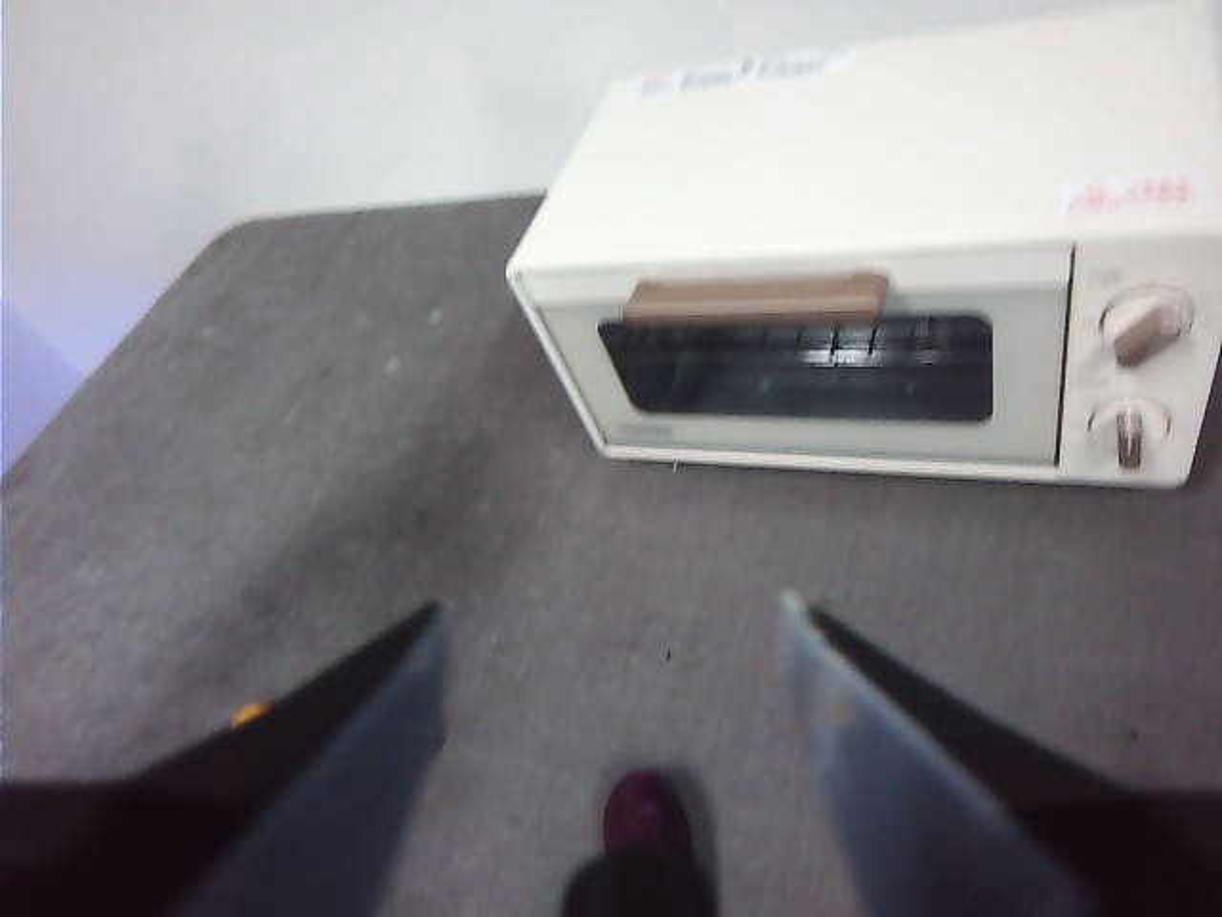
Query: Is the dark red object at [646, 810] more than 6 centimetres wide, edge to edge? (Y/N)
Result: N.
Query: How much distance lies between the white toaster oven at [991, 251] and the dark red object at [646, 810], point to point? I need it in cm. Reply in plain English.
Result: Looks like 32.0 centimetres.
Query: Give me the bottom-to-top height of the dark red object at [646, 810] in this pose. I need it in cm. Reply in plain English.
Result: It's 4.0 centimetres tall.
